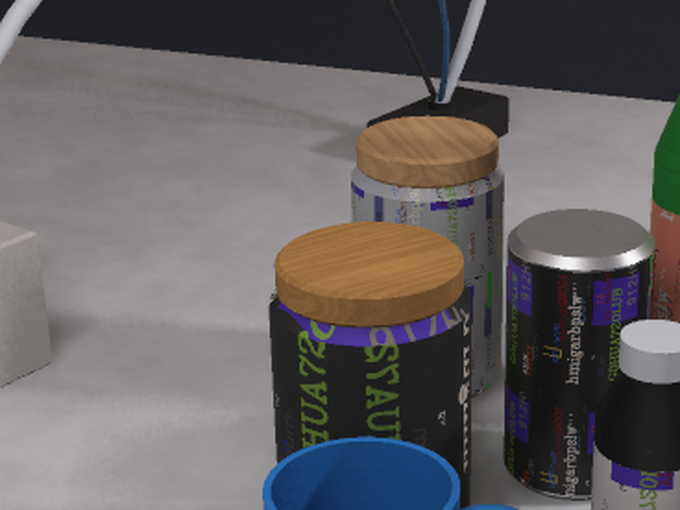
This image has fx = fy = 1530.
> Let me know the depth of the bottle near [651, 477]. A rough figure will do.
approx. 592 mm
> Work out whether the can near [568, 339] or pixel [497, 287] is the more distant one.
pixel [497, 287]
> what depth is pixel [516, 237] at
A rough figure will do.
approx. 680 mm
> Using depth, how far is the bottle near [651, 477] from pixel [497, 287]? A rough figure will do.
approx. 206 mm
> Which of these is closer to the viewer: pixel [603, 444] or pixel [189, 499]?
pixel [603, 444]
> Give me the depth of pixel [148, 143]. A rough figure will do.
approx. 1189 mm
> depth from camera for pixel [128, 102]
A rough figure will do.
approx. 1286 mm
